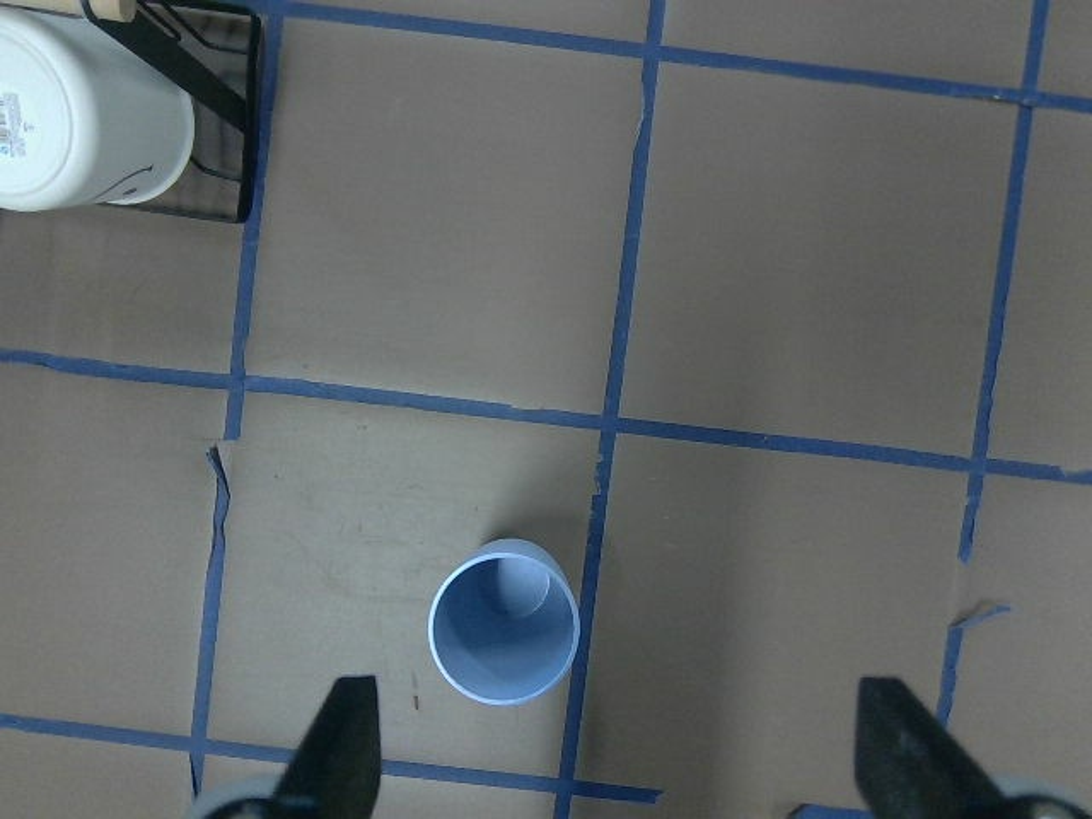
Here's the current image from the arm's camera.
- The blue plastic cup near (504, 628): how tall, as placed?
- roughly 10.2 cm
